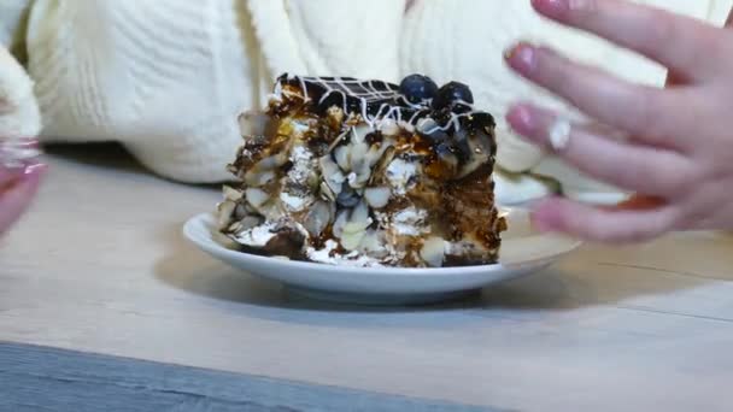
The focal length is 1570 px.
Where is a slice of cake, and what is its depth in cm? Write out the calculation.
Location: (365, 176)
Edge pixels: (230, 169), (491, 178)
Size in the image = √((491 - 230)² + (178 - 169)²) = 261 px
Physical size ≈ 11.1 cm
Depth = focal length × physical size / size in the image = 1570 × 11.1 / 261 = 66.8 cm
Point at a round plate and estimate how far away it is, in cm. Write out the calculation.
Location: (390, 278)
Edge pixels: (198, 246), (578, 246)
Size in the image = 578 - 198 = 380 px
Physical size ≈ 15.5 cm
Depth = focal length × physical size / size in the image = 1570 × 15.5 / 380 = 64.0 cm
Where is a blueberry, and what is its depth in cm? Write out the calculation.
Location: (452, 95)
Edge pixels: (433, 100), (470, 90)
Size in the image = √((470 - 433)² + (100 - 90)²) = 38 px
Physical size ≈ 1.7 cm
Depth = focal length × physical size / size in the image = 1570 × 1.7 / 38 = 70.2 cm
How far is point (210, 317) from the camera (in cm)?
63.1
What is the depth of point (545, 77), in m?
0.604
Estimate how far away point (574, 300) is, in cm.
67.3
